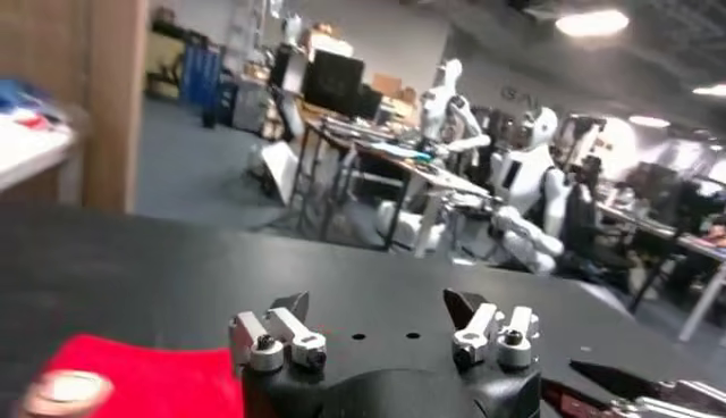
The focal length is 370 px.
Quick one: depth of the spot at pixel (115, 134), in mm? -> 932 millimeters
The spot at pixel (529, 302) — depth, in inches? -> 26 inches
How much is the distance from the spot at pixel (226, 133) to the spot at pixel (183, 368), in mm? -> 5470 millimeters
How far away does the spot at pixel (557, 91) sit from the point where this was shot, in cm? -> 641 centimeters
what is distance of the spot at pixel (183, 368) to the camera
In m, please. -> 0.30 meters
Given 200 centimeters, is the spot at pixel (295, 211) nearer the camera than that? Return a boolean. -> false
